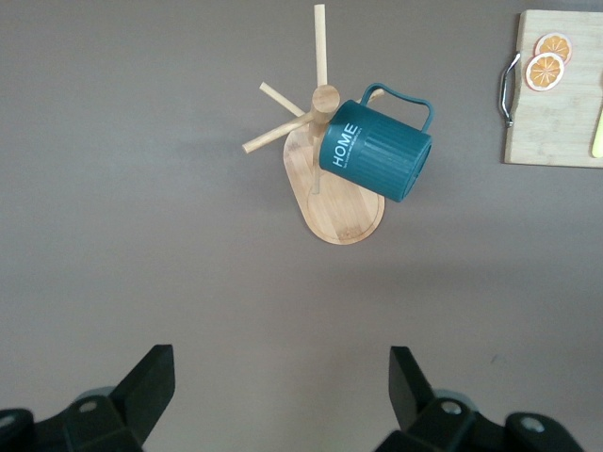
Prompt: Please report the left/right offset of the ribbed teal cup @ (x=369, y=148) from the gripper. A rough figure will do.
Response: 7 centimetres right

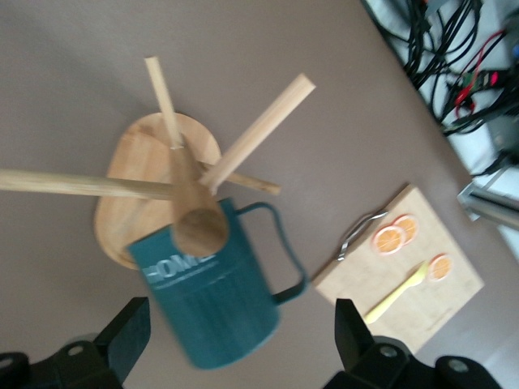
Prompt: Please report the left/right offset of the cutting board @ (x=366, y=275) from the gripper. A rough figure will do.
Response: 19 centimetres right

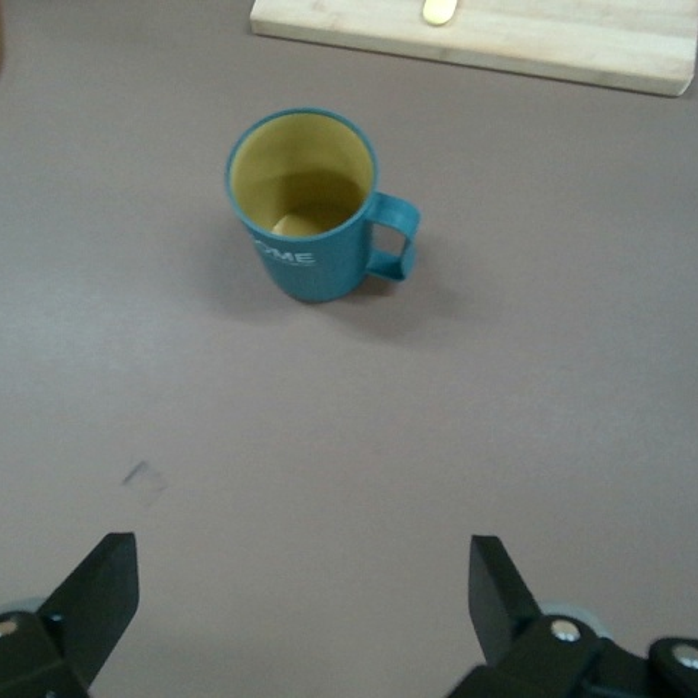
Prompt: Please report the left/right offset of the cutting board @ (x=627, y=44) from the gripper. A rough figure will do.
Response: 22 centimetres right

